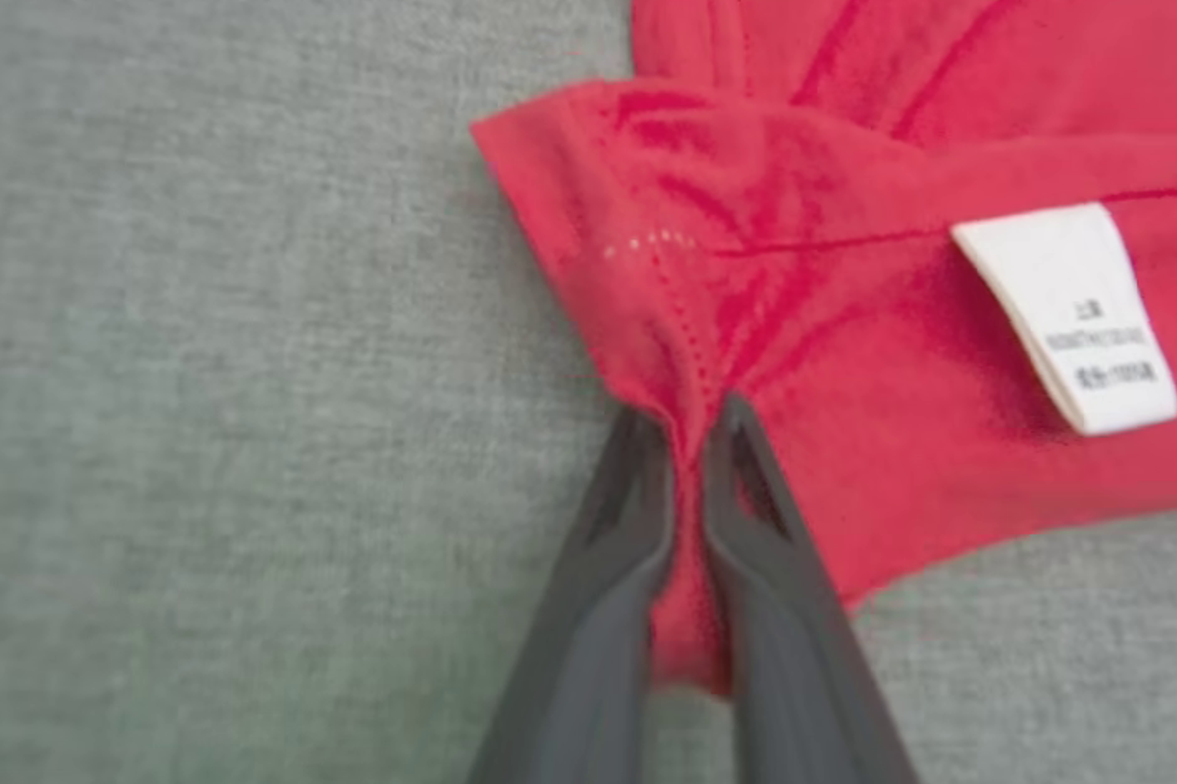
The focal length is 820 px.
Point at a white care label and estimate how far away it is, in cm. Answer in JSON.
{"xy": [1054, 265], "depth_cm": 11.1}
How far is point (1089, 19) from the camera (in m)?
0.155
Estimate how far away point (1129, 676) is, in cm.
11.3
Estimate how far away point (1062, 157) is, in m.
0.124
